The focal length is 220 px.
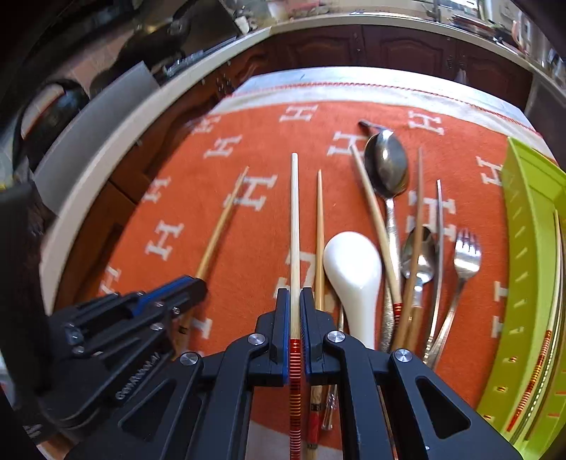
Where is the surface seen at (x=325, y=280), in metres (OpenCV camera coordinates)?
(0.024, 0.027, 0.153)

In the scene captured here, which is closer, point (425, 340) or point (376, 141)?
point (425, 340)

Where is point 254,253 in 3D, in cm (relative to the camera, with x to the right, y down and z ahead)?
(-3.1, 0.9, 17.9)

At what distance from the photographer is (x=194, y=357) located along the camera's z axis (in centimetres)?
6.5

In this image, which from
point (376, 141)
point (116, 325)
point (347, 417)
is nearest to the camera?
point (347, 417)

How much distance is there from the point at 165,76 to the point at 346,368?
2.231 feet

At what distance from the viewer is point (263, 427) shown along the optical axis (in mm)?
111

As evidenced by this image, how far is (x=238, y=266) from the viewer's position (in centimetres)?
17.7

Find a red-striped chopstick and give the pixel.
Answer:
(545, 347)

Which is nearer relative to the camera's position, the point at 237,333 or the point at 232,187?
the point at 237,333

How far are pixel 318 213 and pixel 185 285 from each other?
4.67 inches

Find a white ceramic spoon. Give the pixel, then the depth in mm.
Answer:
(354,269), 135 mm

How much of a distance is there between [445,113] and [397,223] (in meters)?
0.221

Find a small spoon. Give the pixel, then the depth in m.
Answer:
(421, 255), 0.133 m

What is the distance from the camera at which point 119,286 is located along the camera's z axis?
20.7 centimetres

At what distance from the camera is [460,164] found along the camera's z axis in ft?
0.551

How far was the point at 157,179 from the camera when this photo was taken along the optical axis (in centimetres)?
28.7

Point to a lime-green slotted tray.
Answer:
(531, 248)

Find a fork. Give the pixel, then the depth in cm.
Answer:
(465, 255), 11.4 cm

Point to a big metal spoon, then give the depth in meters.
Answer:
[386, 170], 0.166 meters

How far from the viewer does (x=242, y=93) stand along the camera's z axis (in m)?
0.369

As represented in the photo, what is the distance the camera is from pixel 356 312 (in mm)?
123

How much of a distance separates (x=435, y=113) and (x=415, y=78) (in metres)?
0.160
